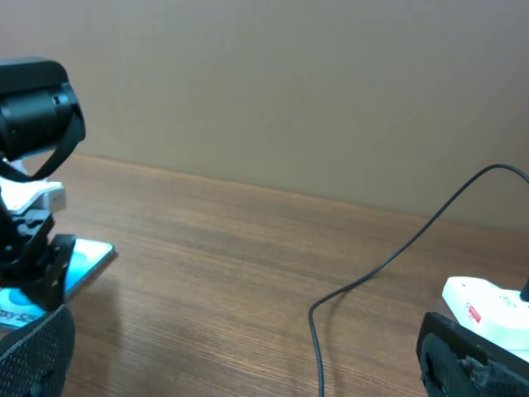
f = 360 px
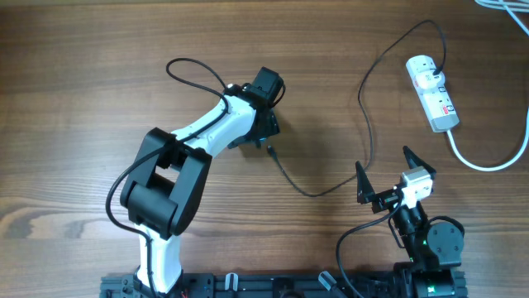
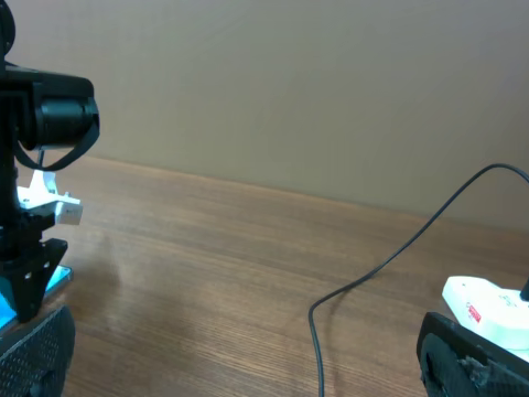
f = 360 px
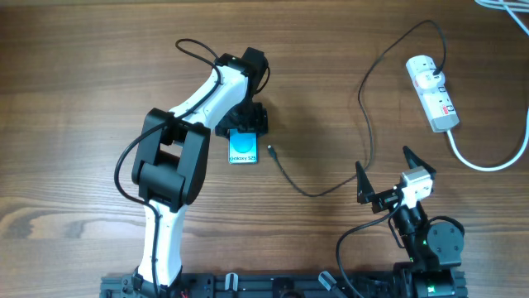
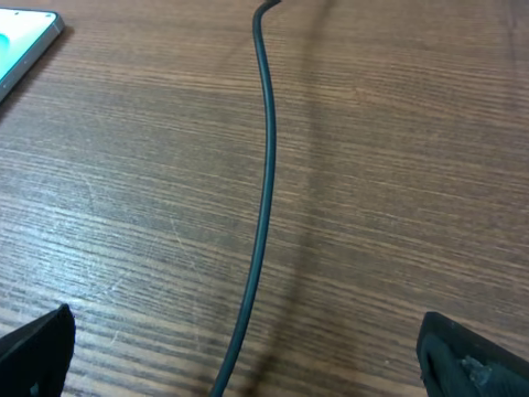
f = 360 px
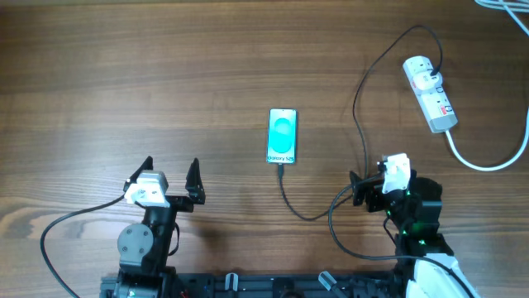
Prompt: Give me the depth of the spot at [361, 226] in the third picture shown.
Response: 54.8 cm.

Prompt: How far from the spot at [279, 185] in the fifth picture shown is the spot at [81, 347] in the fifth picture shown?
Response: 9.9 cm.

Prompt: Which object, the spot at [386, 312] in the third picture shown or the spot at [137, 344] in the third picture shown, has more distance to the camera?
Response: The spot at [386, 312] in the third picture shown.

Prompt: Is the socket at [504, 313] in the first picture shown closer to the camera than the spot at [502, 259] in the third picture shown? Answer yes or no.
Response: Yes.

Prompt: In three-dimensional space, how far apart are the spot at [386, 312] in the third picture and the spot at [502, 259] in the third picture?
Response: 22.8 cm.

